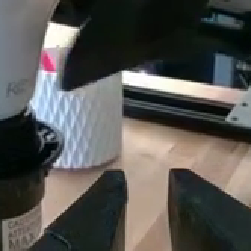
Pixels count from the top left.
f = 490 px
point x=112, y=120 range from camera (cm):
56.9
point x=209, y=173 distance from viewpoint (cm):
57.5
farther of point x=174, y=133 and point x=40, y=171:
point x=174, y=133
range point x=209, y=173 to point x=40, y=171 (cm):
39.9
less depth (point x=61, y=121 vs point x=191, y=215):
point x=191, y=215
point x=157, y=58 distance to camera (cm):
20.0
